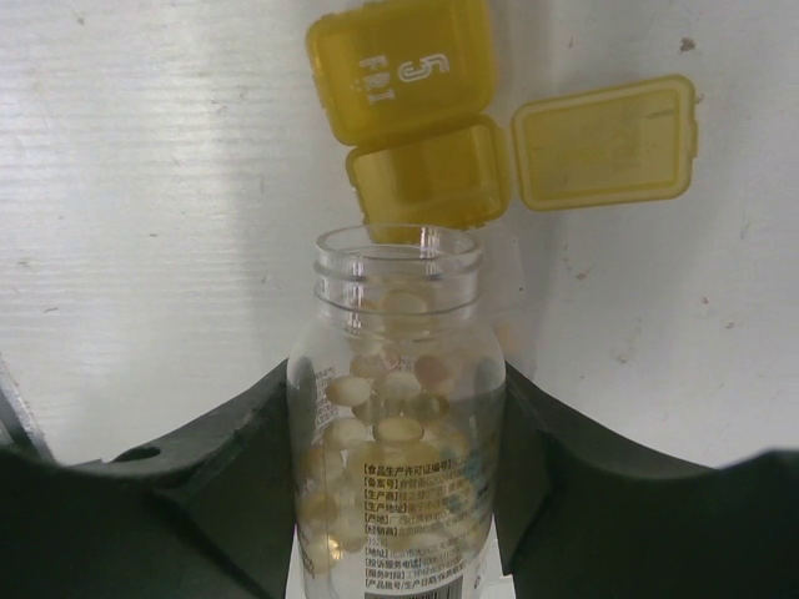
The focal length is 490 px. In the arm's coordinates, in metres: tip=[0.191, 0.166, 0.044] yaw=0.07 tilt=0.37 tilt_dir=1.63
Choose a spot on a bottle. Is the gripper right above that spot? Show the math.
Bottle: pixel (397, 367)
Going straight down, the gripper lands at: (396, 360)
Error right in the image ≈ 0.000 m
Error up in the image ≈ 0.032 m
Image right, in the arm's axes = (cos(yaw), sin(yaw)) = (cos(0.07), sin(0.07)) = (0.998, 0.070)
Image up, in the arm's axes = (-sin(yaw), cos(yaw)) = (-0.070, 0.998)
Move = error right * image right + error up * image up = 0.000 * (0.998, 0.070) + 0.032 * (-0.070, 0.998) = (-0.002, 0.032) m
Target = tip + move = (0.191, 0.166) + (-0.002, 0.032) = (0.189, 0.198) m
Length of the move = sqrt((-0.002)^2 + 0.032^2) = 0.032 m
Lined up (within 0.02 m)? 0.032 >= 0.02, so no
